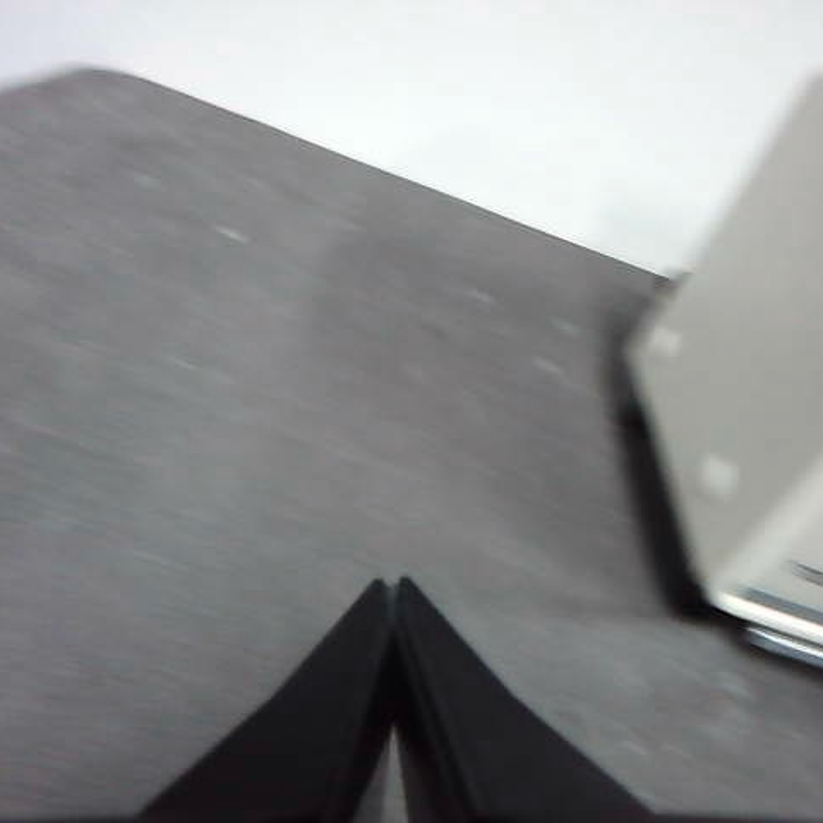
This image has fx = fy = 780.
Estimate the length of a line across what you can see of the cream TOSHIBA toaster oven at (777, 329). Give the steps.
Real span ≈ 23.7 cm
Edge pixels: (777, 134), (777, 650)
Span in pixels = 650 - 134 = 516 px
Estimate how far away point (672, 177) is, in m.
0.667
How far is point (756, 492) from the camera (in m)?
0.290
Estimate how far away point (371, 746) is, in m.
0.096
